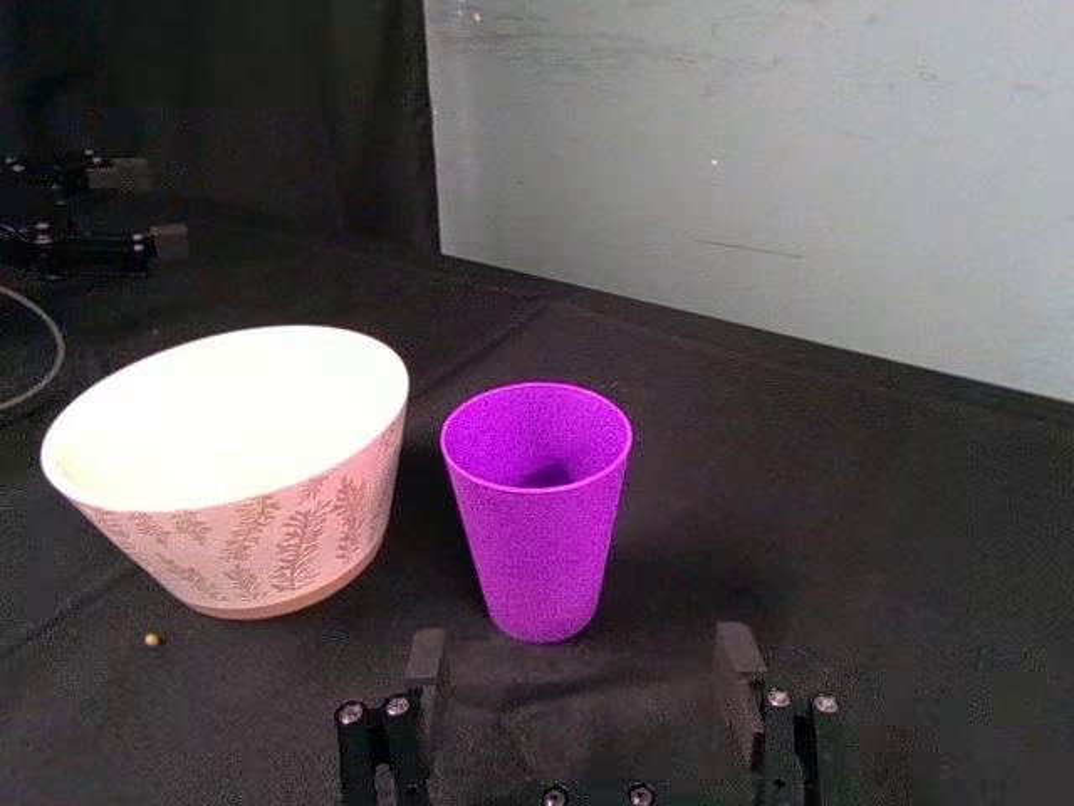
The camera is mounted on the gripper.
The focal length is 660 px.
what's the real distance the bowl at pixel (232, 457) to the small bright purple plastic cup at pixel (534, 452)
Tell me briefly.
Just about 15.2 cm.
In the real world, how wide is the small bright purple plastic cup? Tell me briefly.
Maybe 5.3 cm.
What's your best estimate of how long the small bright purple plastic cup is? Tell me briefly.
It comes to about 9.2 cm.
